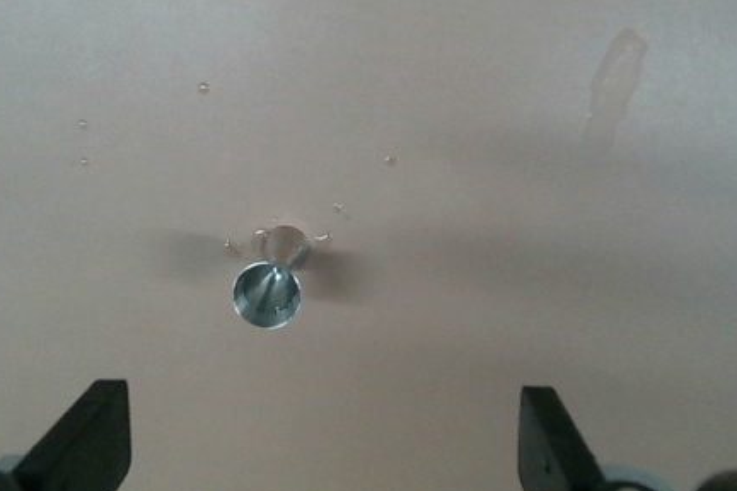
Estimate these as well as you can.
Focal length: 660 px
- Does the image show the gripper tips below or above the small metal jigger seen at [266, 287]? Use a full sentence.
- The gripper tips appear below the small metal jigger seen at [266, 287] in the image.
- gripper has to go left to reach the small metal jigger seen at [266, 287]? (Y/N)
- Y
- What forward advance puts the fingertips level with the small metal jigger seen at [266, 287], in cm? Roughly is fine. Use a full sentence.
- Looking down the gripper's axis, the fingertips are behind the small metal jigger seen at [266, 287] by 29 centimeters.
